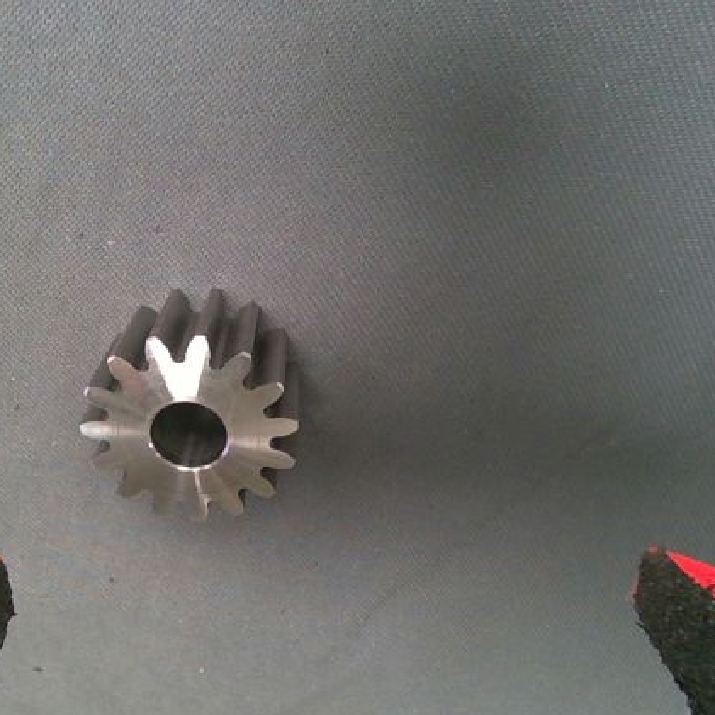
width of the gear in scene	39 millimeters
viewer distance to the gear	120 millimeters
